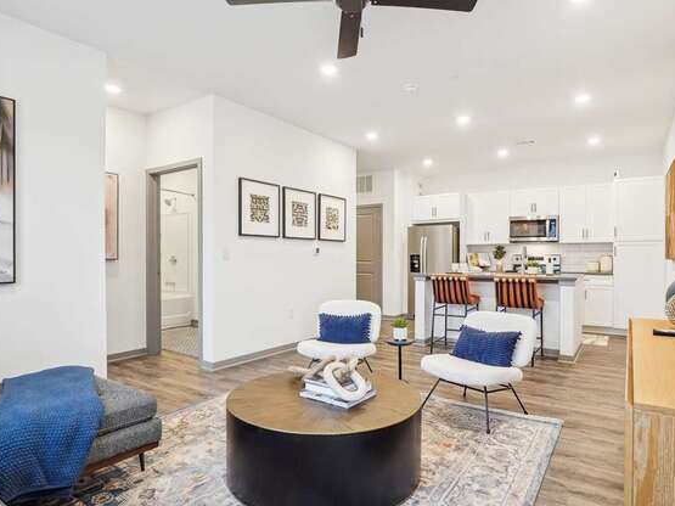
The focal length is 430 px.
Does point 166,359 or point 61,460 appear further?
point 166,359

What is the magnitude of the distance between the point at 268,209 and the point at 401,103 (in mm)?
1888

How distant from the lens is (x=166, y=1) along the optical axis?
2.77 meters

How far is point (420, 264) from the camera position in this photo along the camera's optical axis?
766cm

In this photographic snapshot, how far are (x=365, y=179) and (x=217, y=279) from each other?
4531 mm

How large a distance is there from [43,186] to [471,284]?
14.7 feet

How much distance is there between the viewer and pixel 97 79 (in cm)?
343

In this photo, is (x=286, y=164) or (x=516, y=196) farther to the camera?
(x=516, y=196)

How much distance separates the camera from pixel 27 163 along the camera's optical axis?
301cm

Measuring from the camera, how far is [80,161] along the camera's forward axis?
3.31 meters

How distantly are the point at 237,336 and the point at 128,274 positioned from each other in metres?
1.43

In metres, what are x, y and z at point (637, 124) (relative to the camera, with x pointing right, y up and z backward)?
(3.70, 1.58, -5.25)

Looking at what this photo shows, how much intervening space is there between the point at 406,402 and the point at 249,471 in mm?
843

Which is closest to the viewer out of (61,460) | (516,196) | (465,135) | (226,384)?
(61,460)

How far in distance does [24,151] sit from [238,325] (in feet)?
8.01

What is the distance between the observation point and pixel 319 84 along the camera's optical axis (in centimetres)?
408

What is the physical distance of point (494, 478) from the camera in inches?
87.7

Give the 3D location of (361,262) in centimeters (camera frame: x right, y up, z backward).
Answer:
(47, -17, -818)

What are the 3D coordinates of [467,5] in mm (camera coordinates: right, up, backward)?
(687, 1305, -2251)

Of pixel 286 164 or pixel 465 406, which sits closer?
pixel 465 406

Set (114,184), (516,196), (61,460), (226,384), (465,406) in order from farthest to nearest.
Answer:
(516,196) → (114,184) → (226,384) → (465,406) → (61,460)

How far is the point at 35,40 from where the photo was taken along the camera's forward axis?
309cm

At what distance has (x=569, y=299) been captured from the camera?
4.59 m
